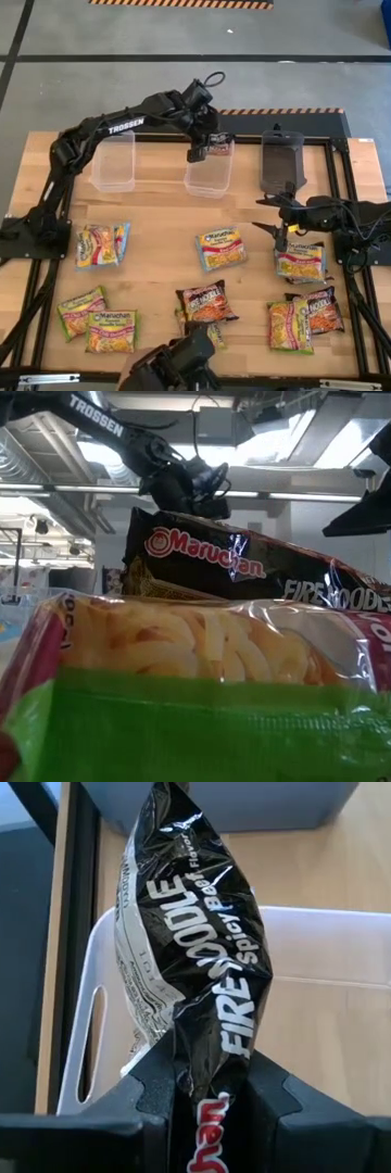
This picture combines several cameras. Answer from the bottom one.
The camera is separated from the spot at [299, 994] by 24cm.
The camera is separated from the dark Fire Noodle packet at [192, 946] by 9cm.
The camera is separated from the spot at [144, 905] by 9cm.
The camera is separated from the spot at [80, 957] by 24cm.
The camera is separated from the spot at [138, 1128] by 3cm.
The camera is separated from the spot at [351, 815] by 27cm.
